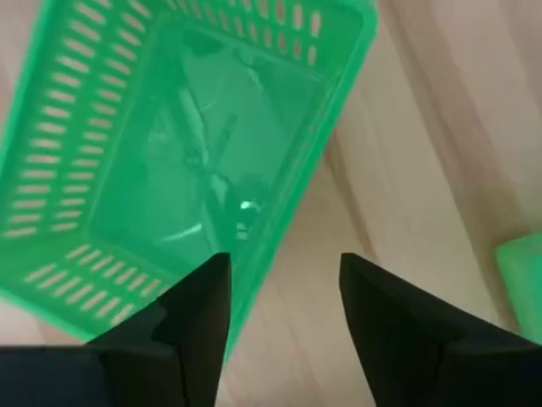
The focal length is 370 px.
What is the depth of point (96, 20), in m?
0.151
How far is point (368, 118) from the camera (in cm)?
17.3
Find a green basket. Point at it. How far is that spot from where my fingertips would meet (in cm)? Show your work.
Where the fingertips would meet: pixel (291, 270), depth ≈ 11.0 cm
Green basket: pixel (183, 92), depth ≈ 18.4 cm
Ahead = object depth - fingertip depth = 18.4 - 11.0 = 7.4 cm
Right of the fingertips ≈ -4.8 cm
Down from the fingertips ≈ -7.7 cm
Straight-line distance = √(ahead² + right² + down²) = √(7.4² + (-4.8)² + (-7.7)²) = 11.7 cm
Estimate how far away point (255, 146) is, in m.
0.181
